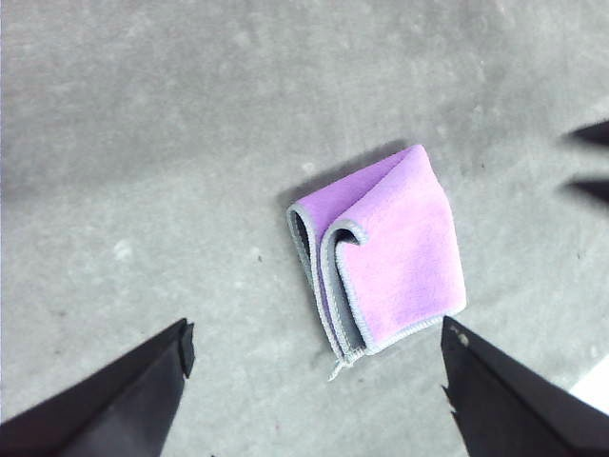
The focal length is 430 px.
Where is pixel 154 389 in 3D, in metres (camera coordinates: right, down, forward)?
(-0.037, 0.037, 0.099)

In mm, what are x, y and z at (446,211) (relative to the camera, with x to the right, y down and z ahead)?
(101, -12, 335)

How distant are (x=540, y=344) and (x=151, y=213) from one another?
1.226 ft

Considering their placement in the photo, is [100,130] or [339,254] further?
[339,254]

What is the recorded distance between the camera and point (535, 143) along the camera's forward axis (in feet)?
1.342

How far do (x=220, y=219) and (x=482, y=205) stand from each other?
0.759ft

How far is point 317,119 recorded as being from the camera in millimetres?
299

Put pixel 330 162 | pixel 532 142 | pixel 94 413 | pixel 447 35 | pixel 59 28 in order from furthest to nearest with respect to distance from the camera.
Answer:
pixel 532 142 > pixel 447 35 > pixel 330 162 > pixel 59 28 > pixel 94 413

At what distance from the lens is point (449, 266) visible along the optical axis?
0.343 m

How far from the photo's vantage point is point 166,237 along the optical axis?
0.253 metres

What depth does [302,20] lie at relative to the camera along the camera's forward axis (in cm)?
29.2

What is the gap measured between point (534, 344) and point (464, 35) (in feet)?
0.949

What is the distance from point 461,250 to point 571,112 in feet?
0.666

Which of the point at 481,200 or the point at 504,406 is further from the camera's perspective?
the point at 481,200

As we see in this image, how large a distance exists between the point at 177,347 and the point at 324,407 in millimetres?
223

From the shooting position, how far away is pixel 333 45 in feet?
0.997

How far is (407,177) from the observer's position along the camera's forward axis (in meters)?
0.308

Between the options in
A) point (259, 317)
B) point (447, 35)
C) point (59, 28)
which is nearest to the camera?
point (59, 28)

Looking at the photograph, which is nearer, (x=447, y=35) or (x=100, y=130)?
(x=100, y=130)

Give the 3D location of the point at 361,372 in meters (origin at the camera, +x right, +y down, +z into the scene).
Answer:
(0.033, 0.107, 0.321)

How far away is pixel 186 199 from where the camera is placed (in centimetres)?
25.8

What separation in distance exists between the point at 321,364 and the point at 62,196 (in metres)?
0.192

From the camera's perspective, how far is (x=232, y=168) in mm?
271
